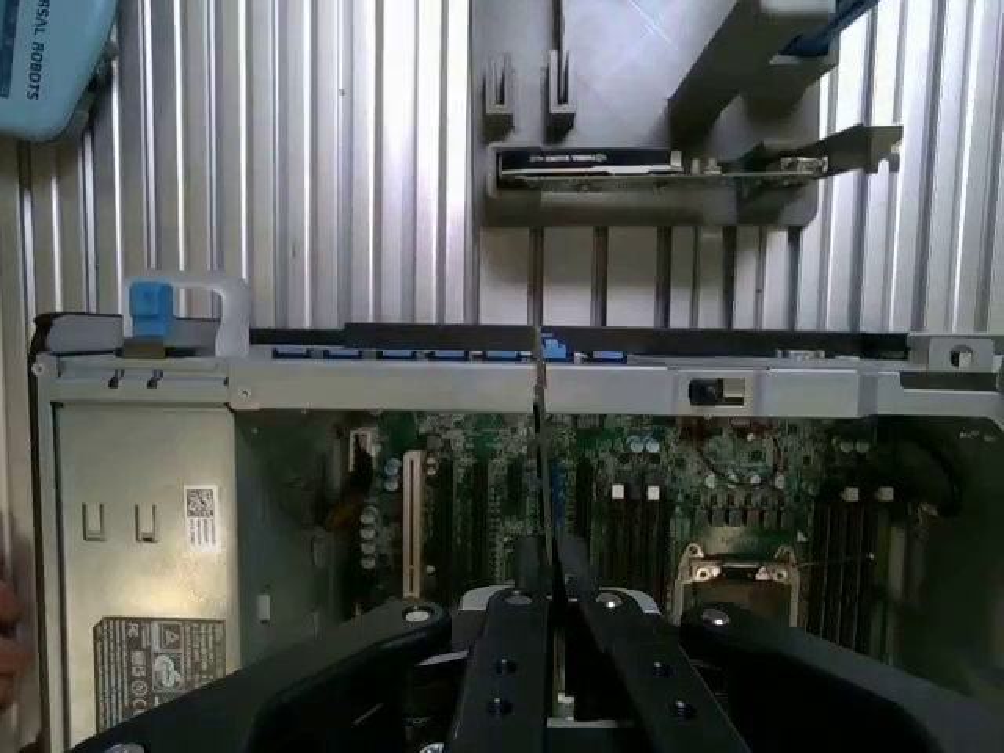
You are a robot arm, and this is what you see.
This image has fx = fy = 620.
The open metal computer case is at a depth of 22.6 cm.
